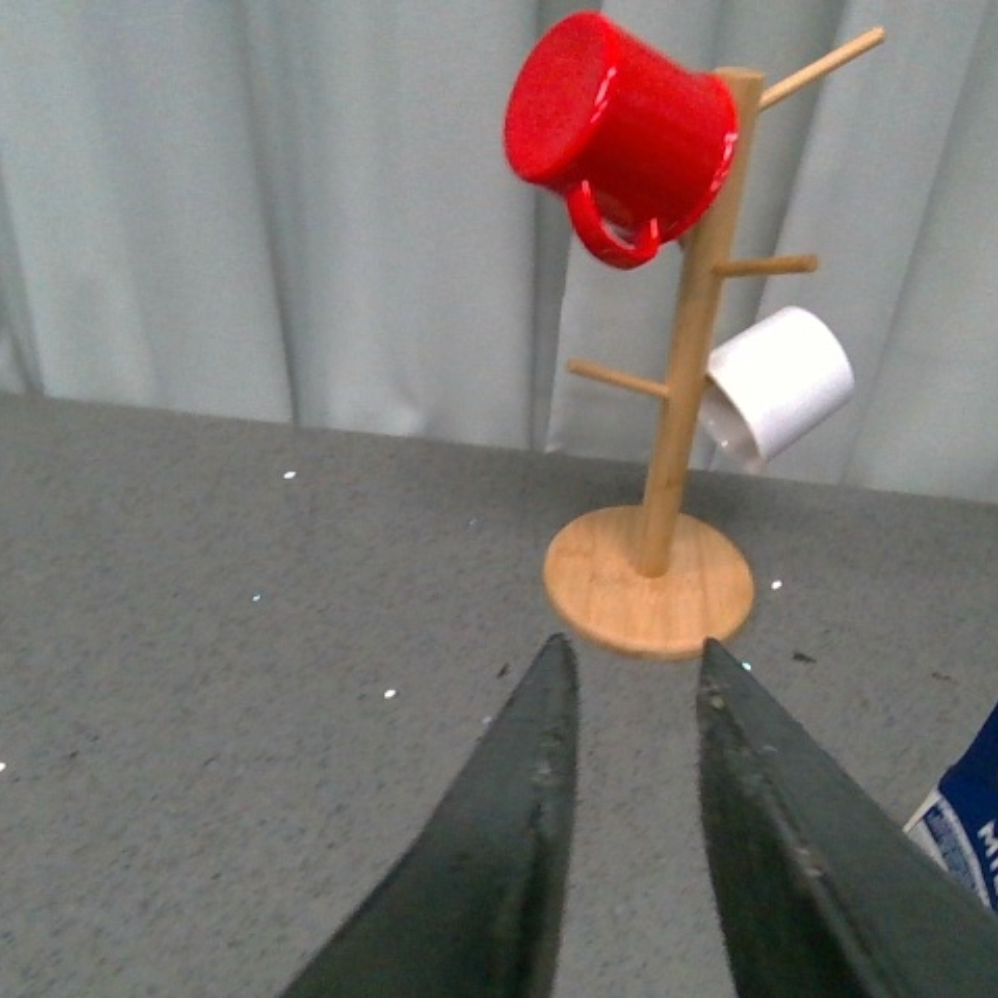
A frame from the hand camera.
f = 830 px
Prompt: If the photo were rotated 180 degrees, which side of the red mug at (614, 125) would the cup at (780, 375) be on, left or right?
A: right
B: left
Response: B

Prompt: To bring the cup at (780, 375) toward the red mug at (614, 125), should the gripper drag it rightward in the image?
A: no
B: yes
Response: A

